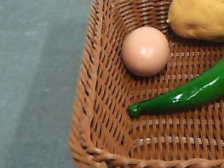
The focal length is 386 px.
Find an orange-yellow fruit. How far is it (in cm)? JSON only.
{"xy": [215, 8], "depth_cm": 36.3}
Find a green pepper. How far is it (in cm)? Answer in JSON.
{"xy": [206, 81], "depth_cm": 31.0}
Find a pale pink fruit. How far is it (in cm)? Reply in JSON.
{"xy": [146, 49], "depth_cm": 33.7}
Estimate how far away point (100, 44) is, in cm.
31.9
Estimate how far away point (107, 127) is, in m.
0.263
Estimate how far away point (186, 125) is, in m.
0.304
